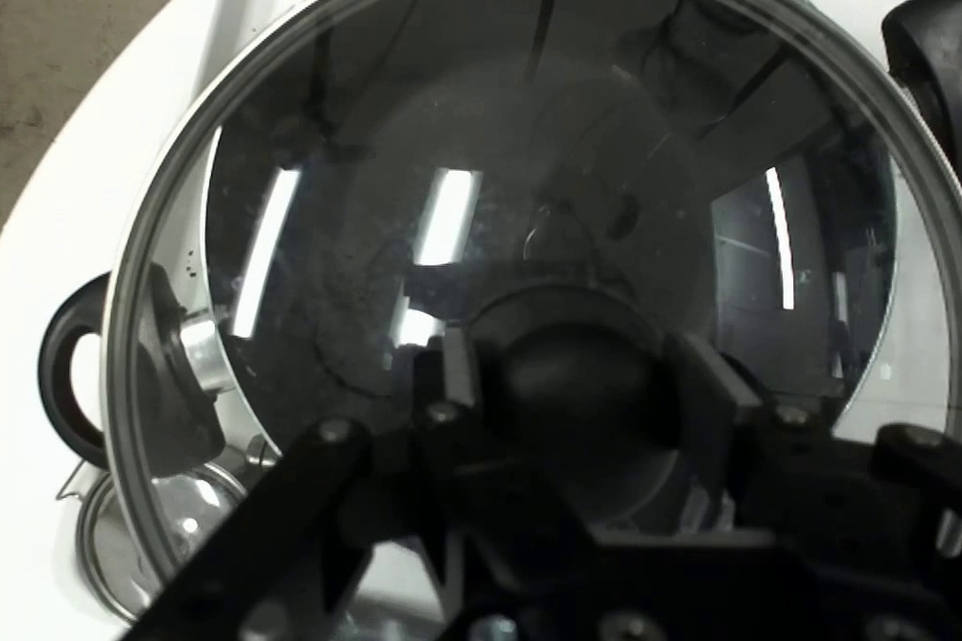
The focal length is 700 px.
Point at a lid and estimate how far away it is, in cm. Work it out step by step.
Pixel: (593, 121)
Endpoints: (113, 291), (943, 160)
Size in the image = sqrt((943 - 113)**2 + (291 - 160)**2) = 840 px
True size ~ 24.3 cm
Distance from the camera = focal length * true size / size in the image = 700 * 24.3 / 840 = 20.2 cm
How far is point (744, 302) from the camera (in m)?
0.214
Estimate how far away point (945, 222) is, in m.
0.203
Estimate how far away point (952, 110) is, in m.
0.233
